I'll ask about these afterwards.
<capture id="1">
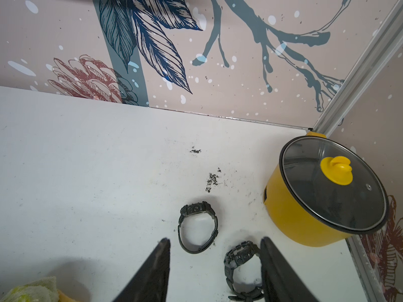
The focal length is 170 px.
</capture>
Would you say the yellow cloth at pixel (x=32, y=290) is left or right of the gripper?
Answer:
left
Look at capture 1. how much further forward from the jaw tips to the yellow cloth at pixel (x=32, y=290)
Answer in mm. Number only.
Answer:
48
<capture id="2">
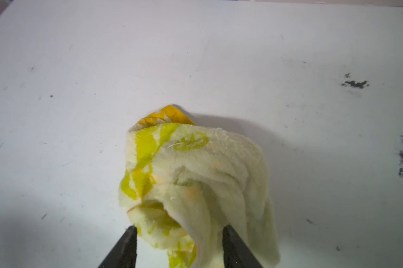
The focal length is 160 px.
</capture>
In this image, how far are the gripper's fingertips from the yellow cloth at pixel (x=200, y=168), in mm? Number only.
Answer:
52
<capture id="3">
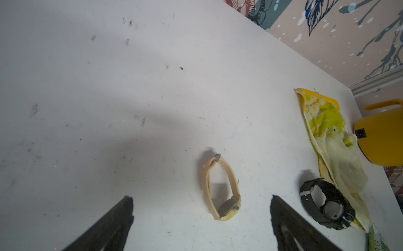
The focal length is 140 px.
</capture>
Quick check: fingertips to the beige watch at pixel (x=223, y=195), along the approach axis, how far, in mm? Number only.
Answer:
70
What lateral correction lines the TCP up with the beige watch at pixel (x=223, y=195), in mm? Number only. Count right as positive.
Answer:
+31
